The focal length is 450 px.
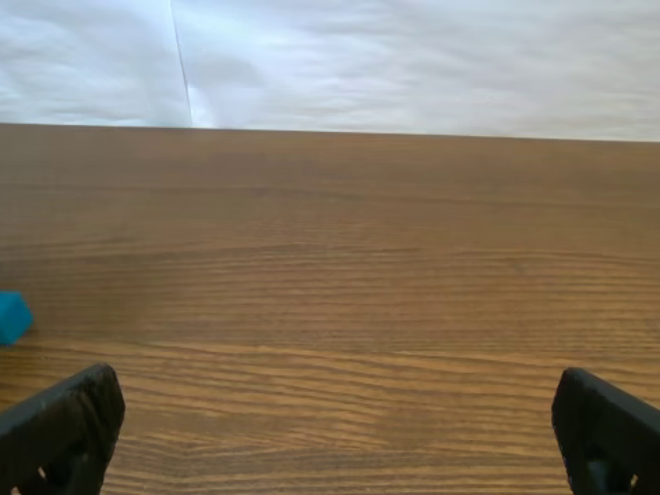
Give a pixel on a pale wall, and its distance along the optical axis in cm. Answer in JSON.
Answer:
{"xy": [450, 62], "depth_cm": 55.8}

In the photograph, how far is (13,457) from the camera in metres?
0.070

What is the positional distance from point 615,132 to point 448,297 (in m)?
0.423

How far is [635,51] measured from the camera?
53.6 cm

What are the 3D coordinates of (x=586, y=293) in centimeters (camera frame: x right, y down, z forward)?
(20.7, 3.7, 35.9)

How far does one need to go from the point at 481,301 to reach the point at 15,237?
1.384 ft

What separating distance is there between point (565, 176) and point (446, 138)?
0.523ft

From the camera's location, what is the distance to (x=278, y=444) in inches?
10.16

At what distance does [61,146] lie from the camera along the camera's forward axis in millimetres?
579

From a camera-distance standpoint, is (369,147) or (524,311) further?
(369,147)

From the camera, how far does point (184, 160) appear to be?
1.803 feet

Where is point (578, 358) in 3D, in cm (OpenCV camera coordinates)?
(17.2, 7.7, 30.7)

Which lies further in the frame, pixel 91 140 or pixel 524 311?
pixel 91 140

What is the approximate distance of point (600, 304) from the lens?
13.75 inches

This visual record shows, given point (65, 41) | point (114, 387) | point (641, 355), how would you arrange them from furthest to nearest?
point (65, 41)
point (641, 355)
point (114, 387)

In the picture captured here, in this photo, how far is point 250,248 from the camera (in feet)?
1.339

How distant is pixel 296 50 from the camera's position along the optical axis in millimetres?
564

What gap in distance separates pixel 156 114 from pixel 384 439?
540 mm
